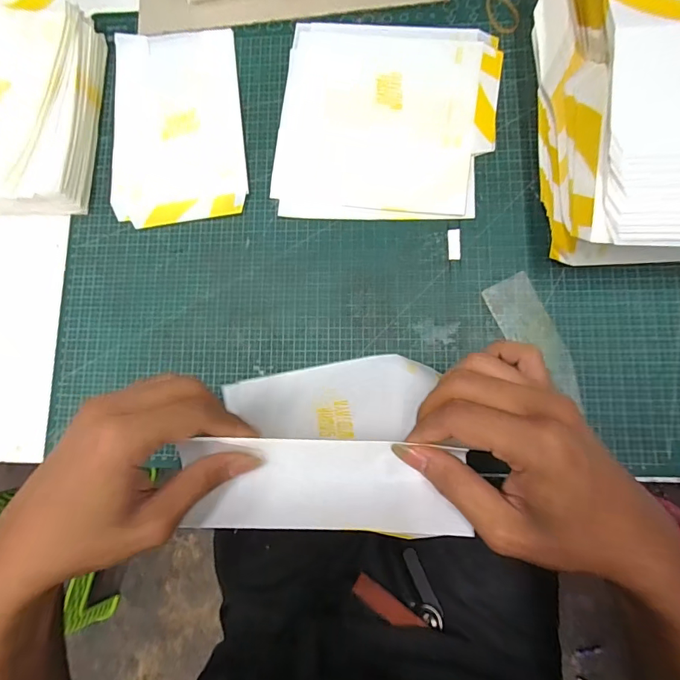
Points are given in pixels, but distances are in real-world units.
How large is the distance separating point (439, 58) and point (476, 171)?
11.8 centimetres

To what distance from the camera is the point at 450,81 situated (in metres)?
0.40

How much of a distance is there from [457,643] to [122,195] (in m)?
0.52

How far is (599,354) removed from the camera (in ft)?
1.17

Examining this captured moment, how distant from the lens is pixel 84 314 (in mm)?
396

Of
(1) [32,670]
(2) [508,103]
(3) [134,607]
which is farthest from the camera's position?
(3) [134,607]

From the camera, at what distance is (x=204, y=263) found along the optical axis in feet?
1.31

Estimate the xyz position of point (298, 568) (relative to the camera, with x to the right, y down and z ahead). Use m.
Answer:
(-0.041, 0.226, 0.431)

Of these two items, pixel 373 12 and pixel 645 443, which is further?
pixel 373 12

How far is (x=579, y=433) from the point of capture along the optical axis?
0.673 ft

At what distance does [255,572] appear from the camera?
0.45 m

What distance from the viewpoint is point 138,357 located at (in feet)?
1.28

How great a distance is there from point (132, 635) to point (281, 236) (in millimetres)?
1087

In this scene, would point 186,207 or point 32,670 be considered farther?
point 186,207

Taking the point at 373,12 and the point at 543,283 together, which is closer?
the point at 543,283

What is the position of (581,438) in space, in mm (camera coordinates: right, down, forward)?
(113, 46, 204)

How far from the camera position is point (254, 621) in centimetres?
43.2

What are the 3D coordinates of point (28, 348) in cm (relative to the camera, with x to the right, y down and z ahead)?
(-32.1, 0.8, 44.8)

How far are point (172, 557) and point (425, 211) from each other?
1.01 meters

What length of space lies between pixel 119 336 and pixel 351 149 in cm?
27.2

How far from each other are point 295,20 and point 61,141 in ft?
0.83

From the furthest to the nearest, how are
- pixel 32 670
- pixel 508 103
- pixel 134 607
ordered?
pixel 134 607, pixel 508 103, pixel 32 670

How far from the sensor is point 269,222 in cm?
39.9
